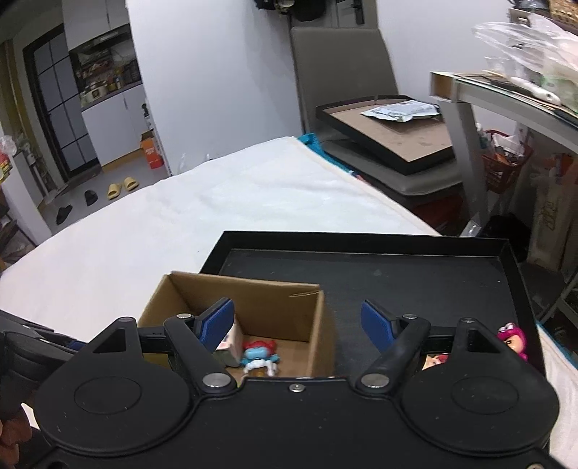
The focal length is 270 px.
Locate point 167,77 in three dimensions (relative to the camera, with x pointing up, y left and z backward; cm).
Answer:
(89.9, 72.5, -119.3)

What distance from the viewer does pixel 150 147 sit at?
1.89 m

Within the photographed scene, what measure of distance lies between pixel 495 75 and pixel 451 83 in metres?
0.20

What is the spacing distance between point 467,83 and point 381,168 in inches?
13.11

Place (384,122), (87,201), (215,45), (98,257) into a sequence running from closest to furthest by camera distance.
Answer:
(98,257), (384,122), (215,45), (87,201)

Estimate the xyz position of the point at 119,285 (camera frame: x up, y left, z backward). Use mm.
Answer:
(-80, 299, -378)

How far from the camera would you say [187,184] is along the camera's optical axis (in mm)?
615

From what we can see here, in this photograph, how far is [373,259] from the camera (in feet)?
1.14

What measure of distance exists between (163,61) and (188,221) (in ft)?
4.13

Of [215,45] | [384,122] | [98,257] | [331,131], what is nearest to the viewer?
[98,257]

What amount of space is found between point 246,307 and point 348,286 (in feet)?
0.44

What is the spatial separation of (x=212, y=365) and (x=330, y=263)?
0.30 m

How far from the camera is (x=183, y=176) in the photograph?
65.1 cm

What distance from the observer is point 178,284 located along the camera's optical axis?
24.6 cm

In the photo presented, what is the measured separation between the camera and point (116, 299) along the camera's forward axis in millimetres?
352

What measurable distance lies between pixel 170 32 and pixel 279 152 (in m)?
1.18

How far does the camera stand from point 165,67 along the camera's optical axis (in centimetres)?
115.3

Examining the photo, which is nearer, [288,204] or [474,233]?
[288,204]

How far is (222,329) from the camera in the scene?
0.360 feet

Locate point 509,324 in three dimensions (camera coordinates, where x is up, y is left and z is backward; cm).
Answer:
(-9.3, -22.8, -21.1)

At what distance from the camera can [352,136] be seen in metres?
0.64

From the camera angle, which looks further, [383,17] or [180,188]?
[383,17]

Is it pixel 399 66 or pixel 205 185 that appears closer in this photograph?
pixel 205 185
